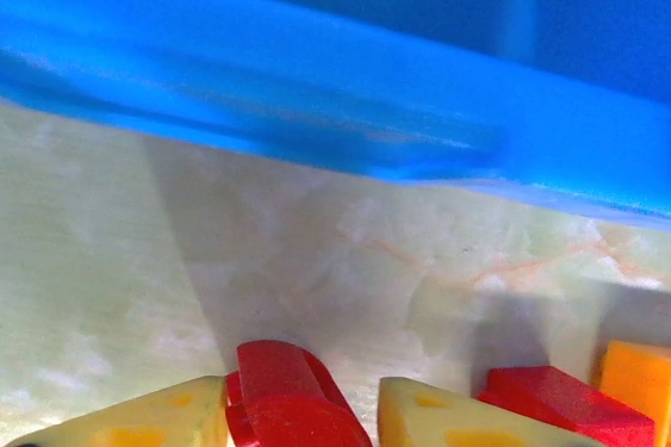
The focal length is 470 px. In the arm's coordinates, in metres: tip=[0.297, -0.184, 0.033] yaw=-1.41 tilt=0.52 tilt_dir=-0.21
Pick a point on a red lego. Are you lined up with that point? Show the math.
Red lego: at (300, 446)
Where the gripper would land: (302, 371)
Offset right in the picture ≈ -0.002 m
Offset up in the picture ≈ -0.011 m
Picture right, in the arm's axes = (cos(yaw), sin(yaw)) = (cos(-1.41), sin(-1.41)) = (0.160, -0.987)
Picture up, in the arm's axes = (-sin(yaw), cos(yaw)) = (0.987, 0.160)
Move = offset right × picture right + offset up × picture up = -0.002 × (0.160, -0.987) + (-0.011) × (0.987, 0.160) = (-0.011, 0.000) m
Target = tip + move = (0.297, -0.184) + (-0.011, 0.000) = (0.286, -0.184) m
Distance to move = √((-0.011)² + 0.000²) = 0.011 m
Lined up (within 0.02 m)? 0.011 < 0.02, so yes
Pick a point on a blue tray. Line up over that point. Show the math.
Blue tray: at (273, 106)
Where the gripper would land: (302, 371)
Offset right in the picture ≈ -0.011 m
Offset up in the picture ≈ 0.045 m
Picture right, in the arm's axes = (cos(yaw), sin(yaw)) = (cos(-1.41), sin(-1.41)) = (0.160, -0.987)
Picture up, in the arm's axes = (-sin(yaw), cos(yaw)) = (0.987, 0.160)
Move = offset right × picture right + offset up × picture up = -0.011 × (0.160, -0.987) + 0.045 × (0.987, 0.160) = (0.043, 0.018) m
Target = tip + move = (0.297, -0.184) + (0.043, 0.018) = (0.340, -0.166) m
Distance to move = √(0.043² + 0.018²) = 0.047 m
Lined up already (within 0.02 m)? 0.047 ≥ 0.02, so no
